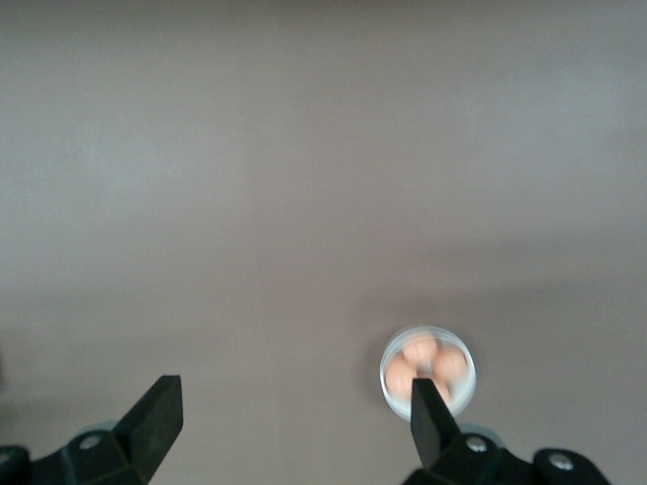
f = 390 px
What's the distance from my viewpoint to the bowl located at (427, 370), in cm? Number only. 48.9
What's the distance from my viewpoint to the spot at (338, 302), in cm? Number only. 52.3
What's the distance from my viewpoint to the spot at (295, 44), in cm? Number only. 47.7
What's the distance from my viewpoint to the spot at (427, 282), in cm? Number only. 51.8
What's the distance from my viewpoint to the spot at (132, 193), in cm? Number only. 50.4
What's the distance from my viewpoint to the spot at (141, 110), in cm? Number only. 48.9
